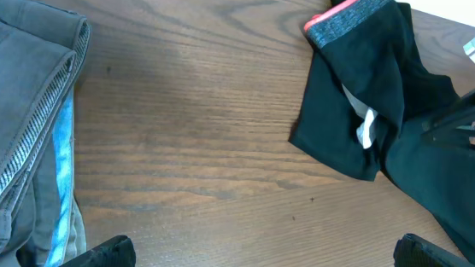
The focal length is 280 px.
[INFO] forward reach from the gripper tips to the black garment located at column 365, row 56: 0.396 meters
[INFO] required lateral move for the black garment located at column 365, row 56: Right
